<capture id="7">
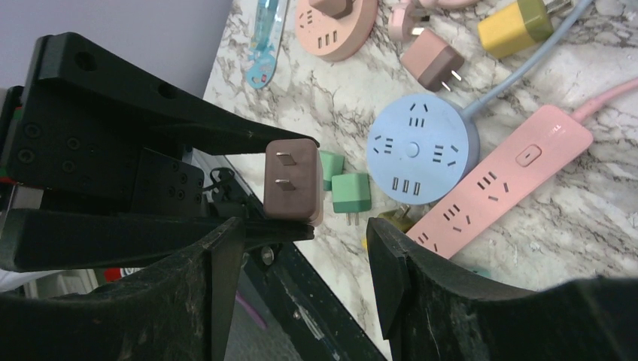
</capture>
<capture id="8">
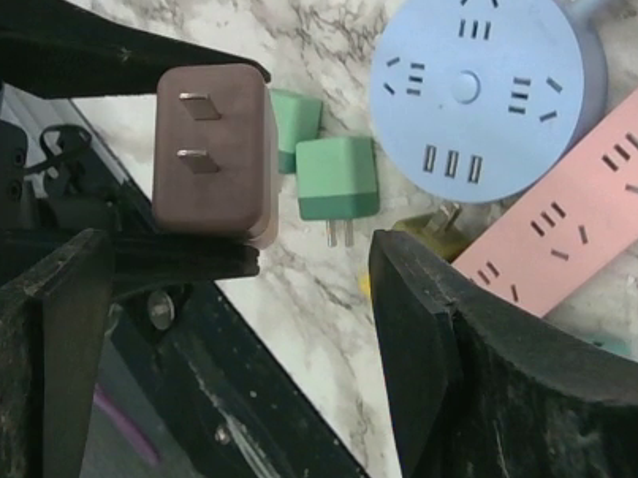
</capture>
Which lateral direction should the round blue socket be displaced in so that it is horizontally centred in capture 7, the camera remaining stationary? left
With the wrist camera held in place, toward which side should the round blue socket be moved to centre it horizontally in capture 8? left
